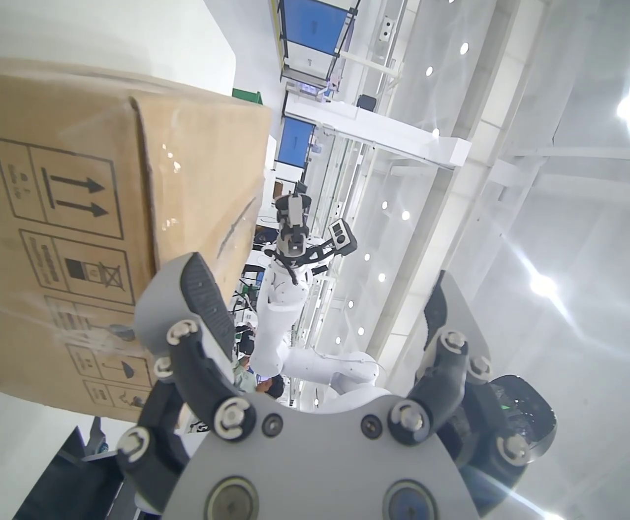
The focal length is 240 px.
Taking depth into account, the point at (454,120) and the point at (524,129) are 1.27 meters apart.
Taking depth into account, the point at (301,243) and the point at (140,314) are 0.34 meters apart.
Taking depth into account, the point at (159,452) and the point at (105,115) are 0.11 meters apart.
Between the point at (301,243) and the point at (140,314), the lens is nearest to the point at (140,314).
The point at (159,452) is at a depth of 0.06 meters.
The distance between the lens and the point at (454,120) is 4.65 meters.
